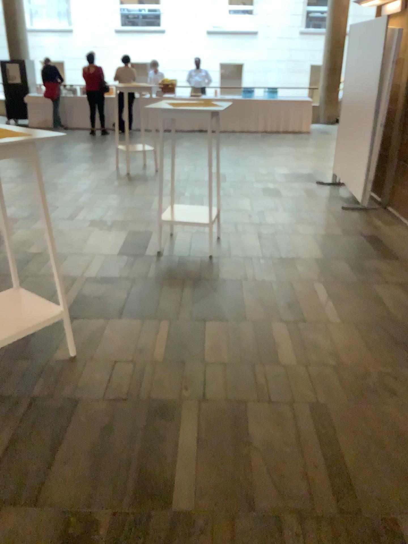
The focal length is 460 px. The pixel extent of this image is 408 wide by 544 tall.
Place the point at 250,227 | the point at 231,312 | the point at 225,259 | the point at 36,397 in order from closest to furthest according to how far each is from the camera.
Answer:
the point at 36,397
the point at 231,312
the point at 225,259
the point at 250,227

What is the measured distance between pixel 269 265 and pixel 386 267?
935 millimetres

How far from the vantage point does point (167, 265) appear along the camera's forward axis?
3.67 metres

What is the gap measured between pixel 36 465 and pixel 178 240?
256 cm

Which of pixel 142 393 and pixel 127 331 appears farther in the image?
pixel 127 331

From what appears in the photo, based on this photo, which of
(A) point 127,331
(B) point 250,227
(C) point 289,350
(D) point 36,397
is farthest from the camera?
(B) point 250,227

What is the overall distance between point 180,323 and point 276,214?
2370 millimetres

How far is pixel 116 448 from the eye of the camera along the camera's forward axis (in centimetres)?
194

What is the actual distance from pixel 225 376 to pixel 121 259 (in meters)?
1.71

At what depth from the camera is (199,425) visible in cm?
207

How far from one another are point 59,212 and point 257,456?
376cm

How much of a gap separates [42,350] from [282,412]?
4.49ft

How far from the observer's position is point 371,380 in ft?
7.80

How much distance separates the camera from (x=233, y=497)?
5.66ft

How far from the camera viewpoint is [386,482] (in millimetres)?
1797

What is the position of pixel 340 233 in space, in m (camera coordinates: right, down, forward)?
(1.30, -0.35, 4.41)

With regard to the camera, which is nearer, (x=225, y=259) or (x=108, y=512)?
(x=108, y=512)

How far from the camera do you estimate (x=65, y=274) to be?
11.6 feet

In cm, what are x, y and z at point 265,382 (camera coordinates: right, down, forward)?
(31, 58, 236)

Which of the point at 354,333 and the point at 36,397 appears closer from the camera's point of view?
the point at 36,397

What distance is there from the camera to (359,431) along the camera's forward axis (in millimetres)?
2041

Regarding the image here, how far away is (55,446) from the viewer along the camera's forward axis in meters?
1.95

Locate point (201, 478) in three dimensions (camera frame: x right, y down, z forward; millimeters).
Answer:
(-12, 818, 1803)
